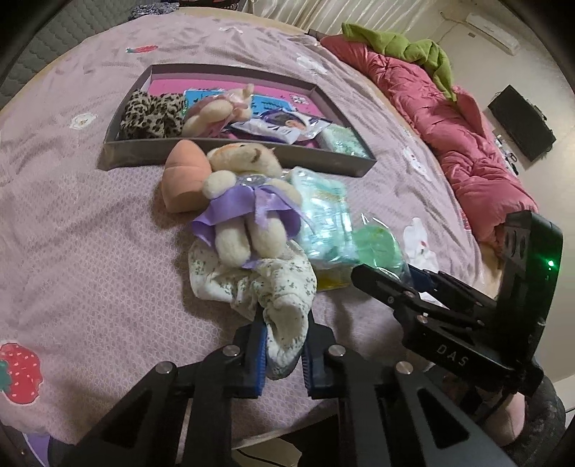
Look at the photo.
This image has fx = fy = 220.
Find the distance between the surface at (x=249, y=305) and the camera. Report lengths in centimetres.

The depth of the surface at (x=249, y=305) is 11.2cm.

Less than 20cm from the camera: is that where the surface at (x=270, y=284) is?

yes

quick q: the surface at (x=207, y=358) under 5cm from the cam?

no

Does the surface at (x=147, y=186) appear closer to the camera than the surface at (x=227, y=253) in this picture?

no

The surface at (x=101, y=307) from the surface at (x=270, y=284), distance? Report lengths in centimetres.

The estimated distance from the surface at (x=270, y=284) to the surface at (x=101, y=307) is 11.5cm.

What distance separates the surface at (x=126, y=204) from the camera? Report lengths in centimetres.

Seen from the camera, the surface at (x=126, y=204) lies at a depth of 13.5cm.

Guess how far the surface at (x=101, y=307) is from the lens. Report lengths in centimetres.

Seen from the camera, the surface at (x=101, y=307) lies at a depth of 10.3cm.

